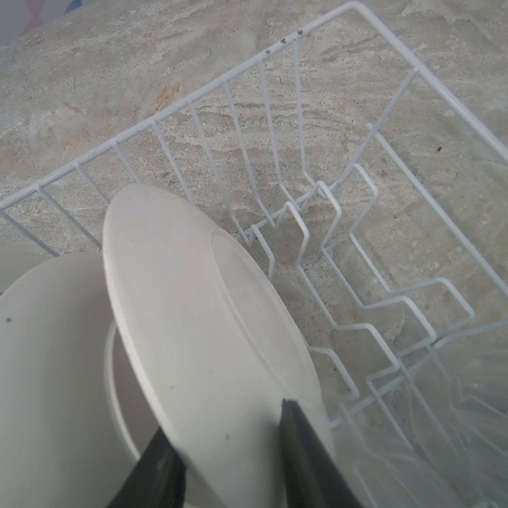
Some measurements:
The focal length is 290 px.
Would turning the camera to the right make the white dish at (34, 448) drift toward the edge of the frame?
yes
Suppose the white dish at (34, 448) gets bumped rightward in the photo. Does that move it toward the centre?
yes
